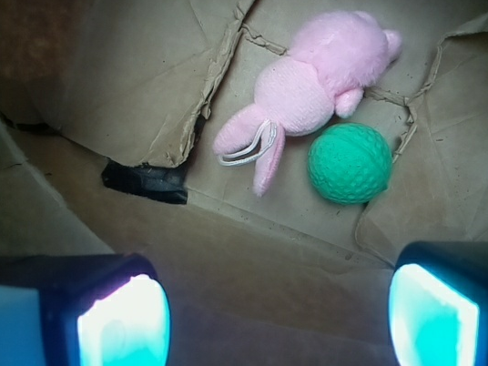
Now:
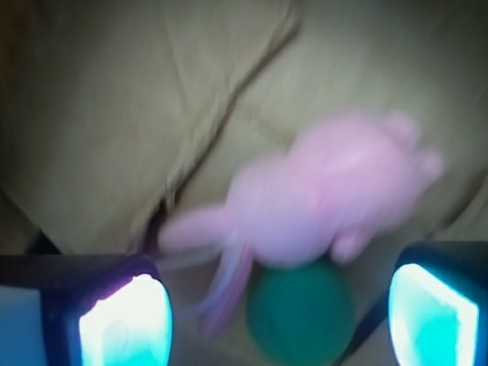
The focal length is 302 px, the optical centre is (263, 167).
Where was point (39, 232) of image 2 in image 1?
[109, 159]
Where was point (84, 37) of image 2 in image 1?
[119, 5]
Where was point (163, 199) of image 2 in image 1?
[202, 110]
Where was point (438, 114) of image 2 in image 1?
[396, 10]
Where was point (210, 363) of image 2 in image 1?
[258, 236]
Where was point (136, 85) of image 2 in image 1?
[166, 32]
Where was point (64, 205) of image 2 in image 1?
[125, 134]
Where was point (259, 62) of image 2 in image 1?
out of view
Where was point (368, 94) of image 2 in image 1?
[341, 5]
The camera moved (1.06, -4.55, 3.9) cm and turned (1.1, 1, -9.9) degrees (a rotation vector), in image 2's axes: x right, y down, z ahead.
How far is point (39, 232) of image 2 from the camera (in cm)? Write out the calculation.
Match in image 1: (109, 159)
Lens distortion: too large to triangulate
Estimated depth ≈ 12.8 cm
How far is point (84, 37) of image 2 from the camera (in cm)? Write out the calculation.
Match in image 1: (119, 5)
Lens distortion: too large to triangulate
Estimated depth ≈ 12.6 cm
